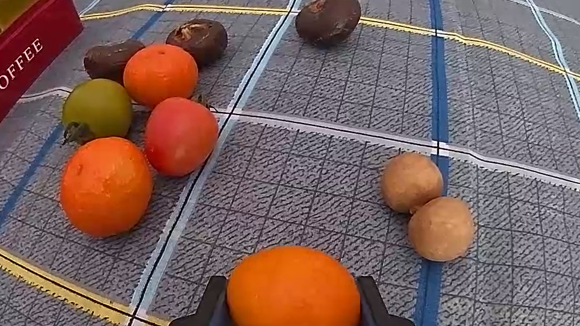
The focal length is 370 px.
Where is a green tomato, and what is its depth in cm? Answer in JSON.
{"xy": [97, 109], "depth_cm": 15.4}
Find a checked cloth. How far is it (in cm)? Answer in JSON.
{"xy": [564, 144], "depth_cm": 16.4}
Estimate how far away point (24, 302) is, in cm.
12.9
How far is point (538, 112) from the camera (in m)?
0.178
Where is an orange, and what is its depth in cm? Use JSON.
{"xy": [293, 304], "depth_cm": 9.6}
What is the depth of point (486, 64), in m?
0.202
